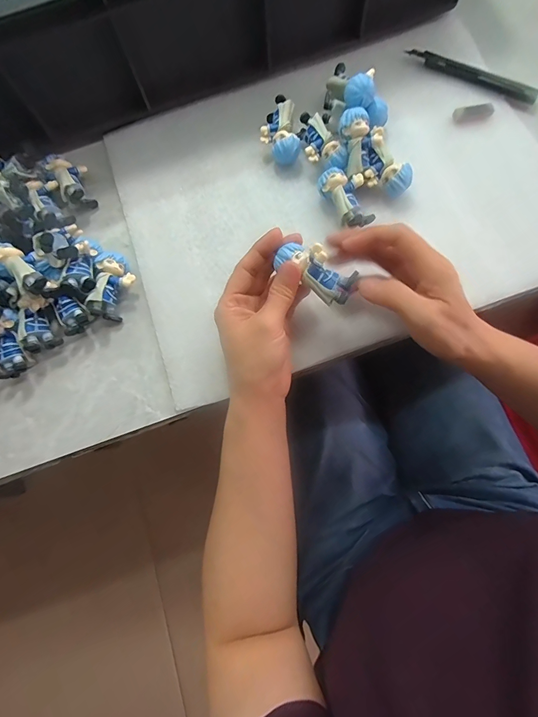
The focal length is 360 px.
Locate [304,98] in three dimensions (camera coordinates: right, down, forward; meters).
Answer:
(0.037, -0.270, 0.377)

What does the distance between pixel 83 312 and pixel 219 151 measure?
0.706 ft

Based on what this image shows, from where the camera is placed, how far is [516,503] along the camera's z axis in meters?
0.424

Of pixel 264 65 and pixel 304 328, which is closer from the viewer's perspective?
pixel 304 328

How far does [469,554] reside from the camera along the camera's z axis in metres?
0.273

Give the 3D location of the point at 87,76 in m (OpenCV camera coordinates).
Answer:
(-0.174, -0.270, 0.347)

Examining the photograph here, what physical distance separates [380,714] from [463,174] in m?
0.419

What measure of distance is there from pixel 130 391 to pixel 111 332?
0.061 m

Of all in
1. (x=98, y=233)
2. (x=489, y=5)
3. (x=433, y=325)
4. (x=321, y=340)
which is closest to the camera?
(x=433, y=325)

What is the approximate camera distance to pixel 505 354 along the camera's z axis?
270 millimetres

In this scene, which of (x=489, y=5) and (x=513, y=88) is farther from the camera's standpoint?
(x=489, y=5)

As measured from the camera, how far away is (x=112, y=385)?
12.77 inches

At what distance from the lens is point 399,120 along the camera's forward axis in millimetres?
374

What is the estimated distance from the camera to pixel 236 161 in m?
0.372

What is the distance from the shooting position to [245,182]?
0.365 meters

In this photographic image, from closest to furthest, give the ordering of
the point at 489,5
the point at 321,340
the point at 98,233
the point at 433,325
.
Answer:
the point at 433,325 → the point at 321,340 → the point at 98,233 → the point at 489,5

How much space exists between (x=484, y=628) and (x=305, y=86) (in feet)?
1.590

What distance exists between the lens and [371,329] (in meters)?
0.321

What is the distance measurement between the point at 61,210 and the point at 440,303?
14.37 inches

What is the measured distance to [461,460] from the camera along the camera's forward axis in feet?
1.473

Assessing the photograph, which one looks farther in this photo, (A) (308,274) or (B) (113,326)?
(B) (113,326)

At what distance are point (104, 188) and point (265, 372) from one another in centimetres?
27.6

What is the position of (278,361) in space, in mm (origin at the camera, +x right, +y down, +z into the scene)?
(7, 2, 267)
